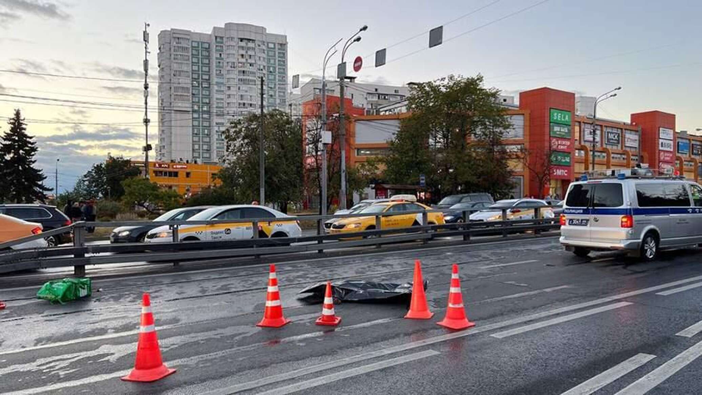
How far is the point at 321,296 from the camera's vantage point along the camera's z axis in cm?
791

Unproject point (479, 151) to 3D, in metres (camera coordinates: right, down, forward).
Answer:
(11.75, -4.23, 45.34)

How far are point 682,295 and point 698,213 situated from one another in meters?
6.26

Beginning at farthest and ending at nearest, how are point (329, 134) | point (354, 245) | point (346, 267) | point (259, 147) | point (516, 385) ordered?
1. point (259, 147)
2. point (329, 134)
3. point (354, 245)
4. point (346, 267)
5. point (516, 385)

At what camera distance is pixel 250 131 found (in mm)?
39875

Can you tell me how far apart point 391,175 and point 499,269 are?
119 feet

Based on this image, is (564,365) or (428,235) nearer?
(564,365)

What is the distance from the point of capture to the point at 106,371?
15.7 ft

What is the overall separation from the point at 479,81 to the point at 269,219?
3784 cm

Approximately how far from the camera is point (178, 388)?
435cm

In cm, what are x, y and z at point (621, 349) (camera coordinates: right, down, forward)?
(295, 165, 541)

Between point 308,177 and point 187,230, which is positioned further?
point 308,177

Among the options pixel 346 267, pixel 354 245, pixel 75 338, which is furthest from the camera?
pixel 354 245

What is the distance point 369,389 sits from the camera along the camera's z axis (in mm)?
4281

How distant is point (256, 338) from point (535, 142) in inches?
2382

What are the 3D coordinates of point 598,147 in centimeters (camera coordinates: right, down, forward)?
(3491, -709, 6988)

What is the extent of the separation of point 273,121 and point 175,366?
37.4 m

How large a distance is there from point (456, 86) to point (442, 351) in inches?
1697

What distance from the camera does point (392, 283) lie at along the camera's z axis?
8.40 m

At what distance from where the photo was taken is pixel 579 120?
67688mm

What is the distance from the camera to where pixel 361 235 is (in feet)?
48.8

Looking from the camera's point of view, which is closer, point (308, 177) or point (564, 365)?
point (564, 365)

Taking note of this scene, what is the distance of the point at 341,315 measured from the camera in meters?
6.95
